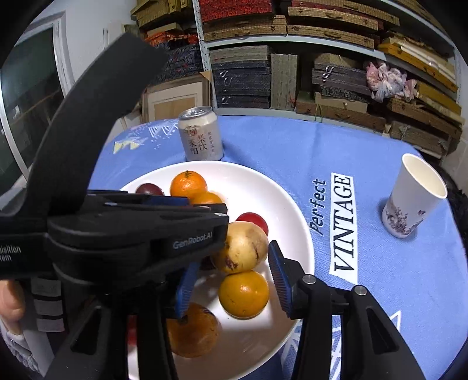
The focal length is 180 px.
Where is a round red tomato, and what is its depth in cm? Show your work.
Location: (251, 217)
Opposite edges: (241, 214), (268, 227)
Apparent size = sqrt((268 - 241)^2 + (227 - 214)^2) = 30 px
Physical size: about 2.7 cm
Distance = focal length * physical size / apparent size = 180 * 2.7 / 30 = 16.2 cm
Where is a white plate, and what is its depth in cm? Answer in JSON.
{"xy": [247, 343], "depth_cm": 9.9}
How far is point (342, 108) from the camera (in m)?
0.86
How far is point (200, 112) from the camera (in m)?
0.25
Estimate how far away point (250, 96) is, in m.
1.07
